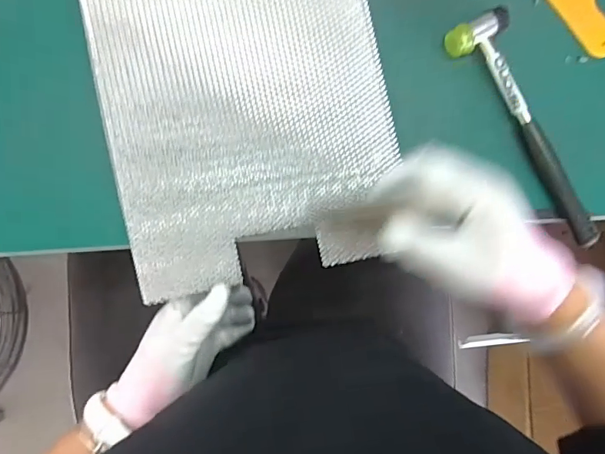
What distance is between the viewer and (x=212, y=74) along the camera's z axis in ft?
1.441

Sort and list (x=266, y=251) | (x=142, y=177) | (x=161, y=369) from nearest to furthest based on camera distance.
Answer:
(x=161, y=369), (x=142, y=177), (x=266, y=251)

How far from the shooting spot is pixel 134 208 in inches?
16.40

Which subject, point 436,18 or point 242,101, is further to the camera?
point 436,18

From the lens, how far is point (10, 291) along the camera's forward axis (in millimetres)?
980

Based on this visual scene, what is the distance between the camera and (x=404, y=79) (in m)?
0.491

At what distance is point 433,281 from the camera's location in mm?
320

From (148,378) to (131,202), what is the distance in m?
0.151

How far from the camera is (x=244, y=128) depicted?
1.427 ft

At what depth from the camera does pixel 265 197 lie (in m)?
0.431

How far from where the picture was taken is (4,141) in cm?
49.9

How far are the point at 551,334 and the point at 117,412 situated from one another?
34.4 centimetres

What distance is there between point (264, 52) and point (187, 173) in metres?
0.133

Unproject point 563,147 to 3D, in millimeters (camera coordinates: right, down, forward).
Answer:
(459, -138, 810)

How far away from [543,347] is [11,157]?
0.540 m

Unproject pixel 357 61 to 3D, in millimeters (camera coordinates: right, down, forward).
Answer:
(53, -155, 445)

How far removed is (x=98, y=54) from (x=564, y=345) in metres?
0.453

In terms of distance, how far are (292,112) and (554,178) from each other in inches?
10.29

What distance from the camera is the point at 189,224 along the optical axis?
1.391ft

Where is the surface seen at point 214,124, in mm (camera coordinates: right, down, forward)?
(-79, -91, 432)

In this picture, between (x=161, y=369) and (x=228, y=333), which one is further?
(x=228, y=333)

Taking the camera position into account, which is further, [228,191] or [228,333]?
[228,333]

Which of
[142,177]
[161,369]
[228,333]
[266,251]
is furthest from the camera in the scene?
[266,251]
